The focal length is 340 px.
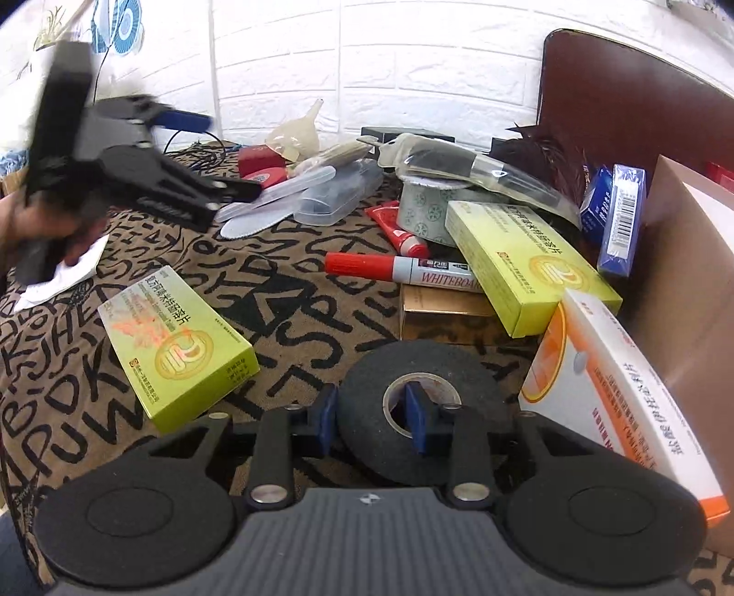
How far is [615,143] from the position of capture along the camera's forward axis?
289 mm

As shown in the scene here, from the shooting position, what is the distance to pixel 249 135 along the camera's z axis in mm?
549

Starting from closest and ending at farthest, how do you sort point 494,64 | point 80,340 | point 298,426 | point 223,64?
point 298,426
point 80,340
point 494,64
point 223,64

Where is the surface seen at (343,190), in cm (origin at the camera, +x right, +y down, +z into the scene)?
(-2.5, -10.5, 27.7)

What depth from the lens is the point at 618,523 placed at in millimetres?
40

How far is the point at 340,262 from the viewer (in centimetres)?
19.0

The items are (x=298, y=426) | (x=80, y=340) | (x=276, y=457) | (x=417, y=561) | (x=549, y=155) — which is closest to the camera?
(x=417, y=561)

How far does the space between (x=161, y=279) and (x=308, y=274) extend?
0.096 metres

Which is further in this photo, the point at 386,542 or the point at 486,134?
the point at 486,134

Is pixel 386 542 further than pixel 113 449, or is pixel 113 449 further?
pixel 113 449

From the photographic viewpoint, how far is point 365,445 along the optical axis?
4.13 inches

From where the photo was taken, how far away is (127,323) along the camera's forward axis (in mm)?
154

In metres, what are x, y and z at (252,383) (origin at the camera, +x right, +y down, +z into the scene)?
(-0.056, 0.033, 0.151)

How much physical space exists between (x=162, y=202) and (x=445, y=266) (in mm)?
142

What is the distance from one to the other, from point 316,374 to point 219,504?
0.107 metres

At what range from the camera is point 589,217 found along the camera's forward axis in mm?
179

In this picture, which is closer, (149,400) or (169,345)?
(149,400)

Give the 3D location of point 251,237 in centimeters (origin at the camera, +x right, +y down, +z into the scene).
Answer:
(-9.6, -6.0, 25.4)

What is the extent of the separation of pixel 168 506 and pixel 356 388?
8.0 cm

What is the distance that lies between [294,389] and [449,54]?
429 mm

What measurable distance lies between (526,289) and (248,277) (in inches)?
6.54

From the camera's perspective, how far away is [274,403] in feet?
0.472

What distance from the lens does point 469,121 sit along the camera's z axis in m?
0.381
